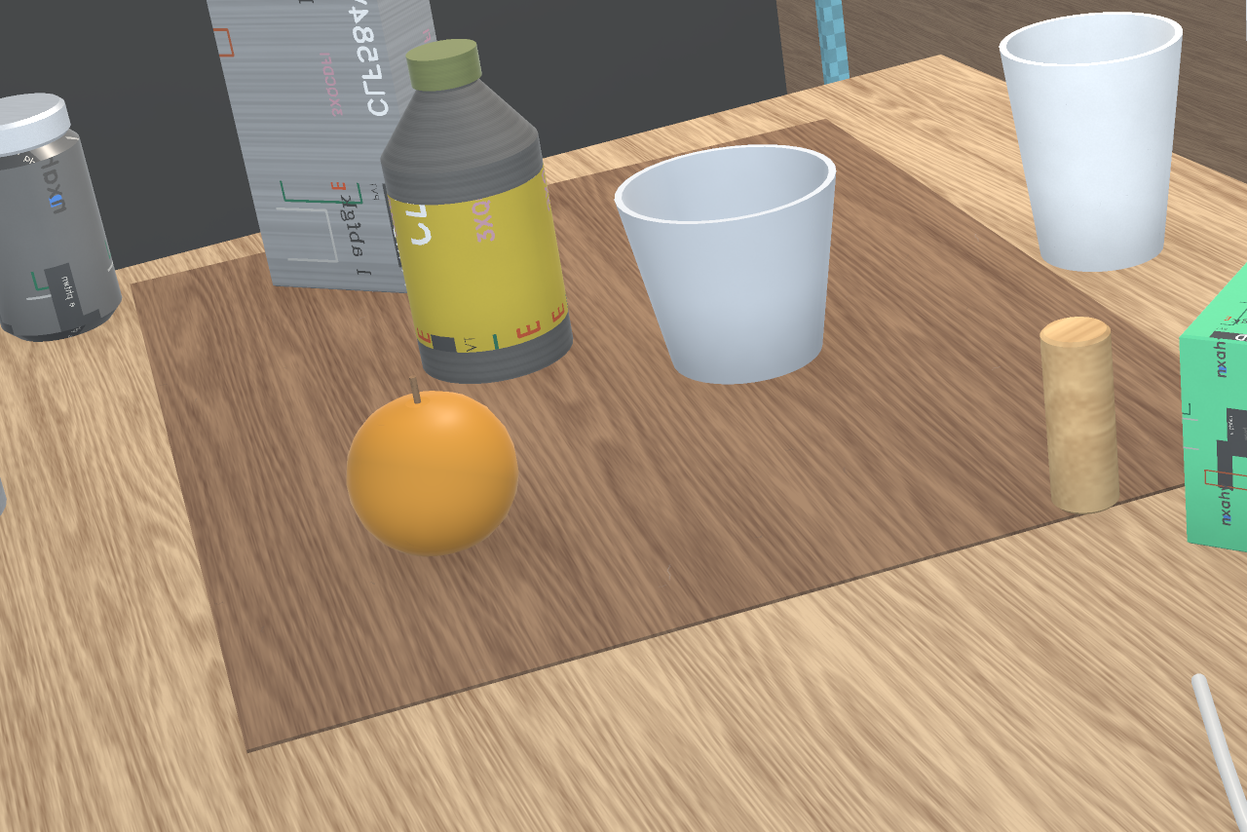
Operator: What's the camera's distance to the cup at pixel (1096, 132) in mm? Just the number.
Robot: 898
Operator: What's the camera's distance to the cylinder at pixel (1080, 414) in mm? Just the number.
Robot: 724
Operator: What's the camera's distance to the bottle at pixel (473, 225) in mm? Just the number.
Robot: 889
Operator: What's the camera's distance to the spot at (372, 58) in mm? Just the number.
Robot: 976
